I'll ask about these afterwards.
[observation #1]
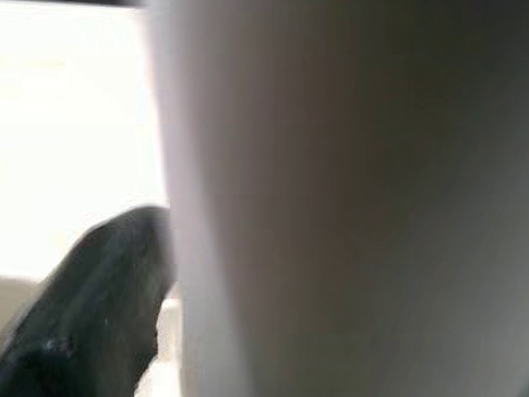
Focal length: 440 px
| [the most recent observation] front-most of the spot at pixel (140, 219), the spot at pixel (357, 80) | The spot at pixel (357, 80). |
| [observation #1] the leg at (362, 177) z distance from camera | 75 mm. |
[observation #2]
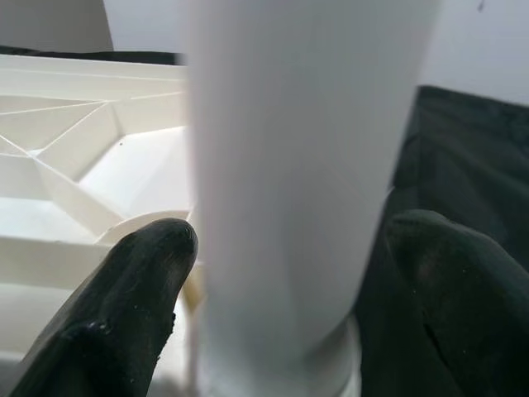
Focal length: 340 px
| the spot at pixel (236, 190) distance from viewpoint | 77 mm. |
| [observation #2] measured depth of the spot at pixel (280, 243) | 79 mm. |
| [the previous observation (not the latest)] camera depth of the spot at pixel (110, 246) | 70 mm. |
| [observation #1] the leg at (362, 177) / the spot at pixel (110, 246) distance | 43 mm. |
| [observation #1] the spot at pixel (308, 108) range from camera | 69 mm. |
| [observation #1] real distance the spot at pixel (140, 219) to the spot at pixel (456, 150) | 58 mm. |
